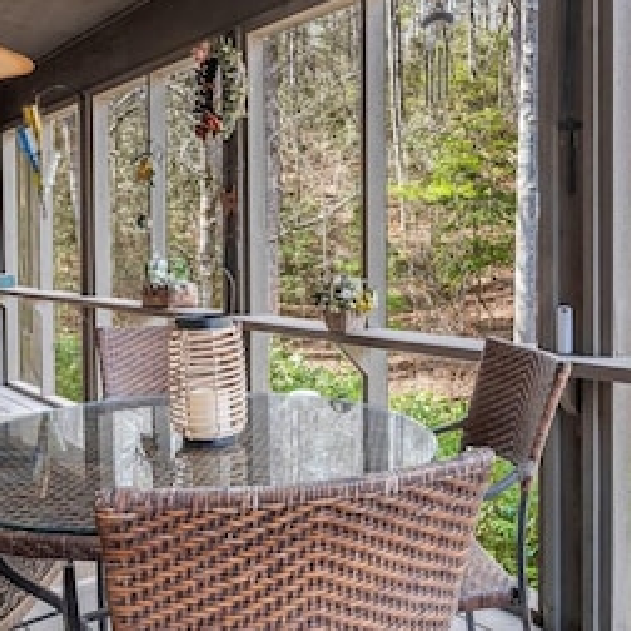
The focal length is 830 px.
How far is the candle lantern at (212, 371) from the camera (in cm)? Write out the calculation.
Endpoints: (204, 314), (210, 443)
Physical size ≈ 28.5 cm
Size in pixels = √((210 − 204)² + (443 − 314)²) = 129 px
Distance = focal length × physical size ÷ size in pixels = 830 × 28.5 ÷ 129 = 183.4 cm
